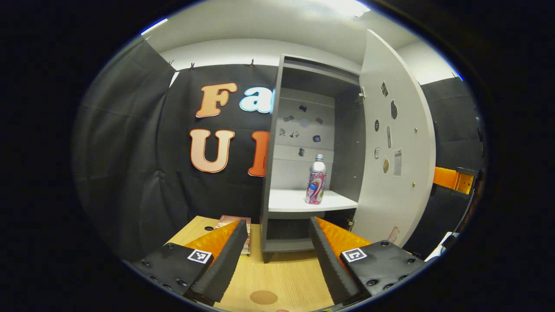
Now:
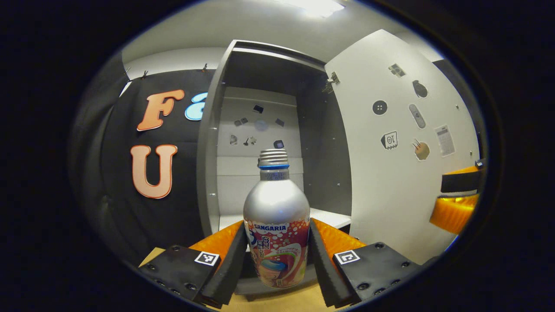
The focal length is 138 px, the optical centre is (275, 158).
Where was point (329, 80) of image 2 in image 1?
[360, 95]
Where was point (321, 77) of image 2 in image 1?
[355, 90]
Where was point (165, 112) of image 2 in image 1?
[222, 103]
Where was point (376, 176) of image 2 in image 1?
[375, 176]
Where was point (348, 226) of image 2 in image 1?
[354, 209]
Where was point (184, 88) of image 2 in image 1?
[236, 81]
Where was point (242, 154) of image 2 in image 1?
[288, 144]
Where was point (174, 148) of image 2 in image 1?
[232, 133]
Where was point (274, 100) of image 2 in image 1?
[316, 101]
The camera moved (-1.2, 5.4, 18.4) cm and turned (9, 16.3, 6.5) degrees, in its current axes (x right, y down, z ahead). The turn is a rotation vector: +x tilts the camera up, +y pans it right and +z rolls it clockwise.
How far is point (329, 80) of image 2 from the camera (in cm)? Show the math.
Same point in image 1: (360, 95)
Lens distortion: too large to triangulate
Depth ≈ 40.1 cm
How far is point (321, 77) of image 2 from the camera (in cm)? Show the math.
Same point in image 1: (355, 90)
Lens distortion: too large to triangulate
Depth ≈ 45.6 cm
